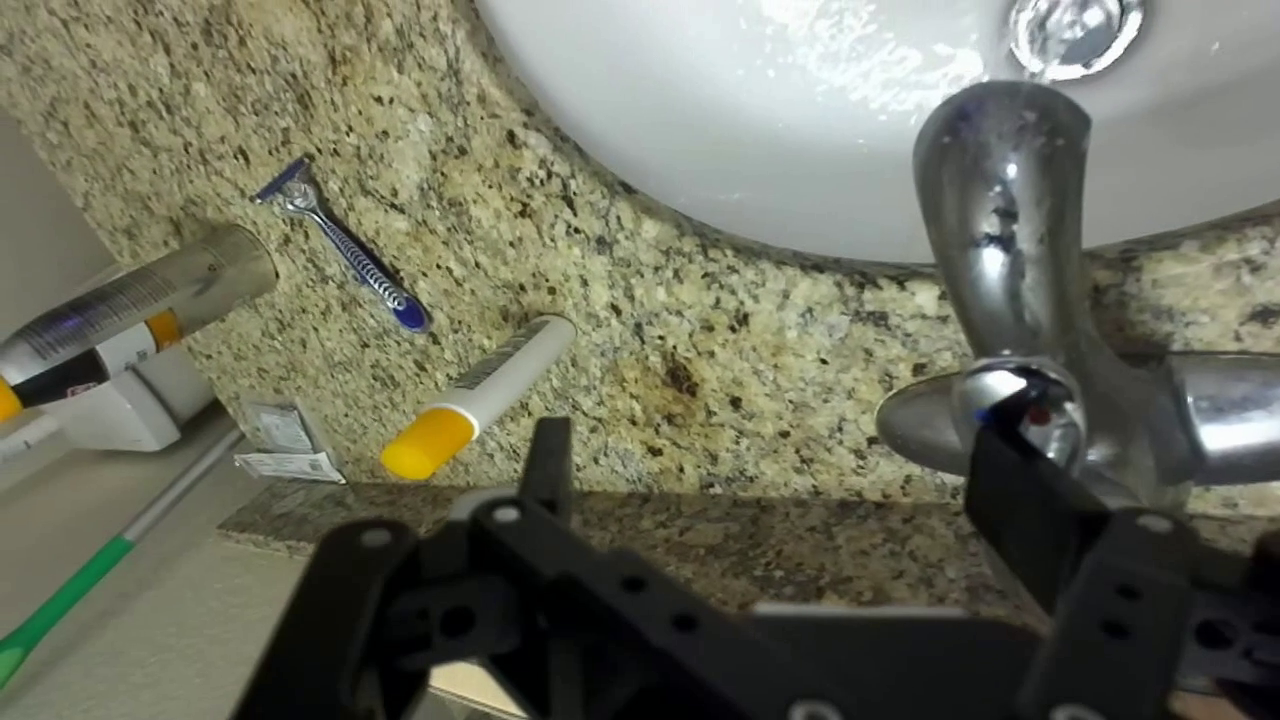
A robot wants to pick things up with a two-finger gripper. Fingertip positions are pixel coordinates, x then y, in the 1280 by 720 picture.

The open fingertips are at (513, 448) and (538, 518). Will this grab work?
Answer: No

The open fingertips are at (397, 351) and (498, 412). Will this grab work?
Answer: No

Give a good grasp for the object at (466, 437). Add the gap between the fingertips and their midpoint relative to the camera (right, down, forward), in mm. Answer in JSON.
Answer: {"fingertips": [[432, 384], [464, 456]], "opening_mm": 42, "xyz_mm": [-89, 27, 342]}

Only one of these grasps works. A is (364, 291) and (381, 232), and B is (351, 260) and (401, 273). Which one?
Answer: A

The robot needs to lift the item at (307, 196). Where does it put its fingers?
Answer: [[343, 262], [382, 240]]

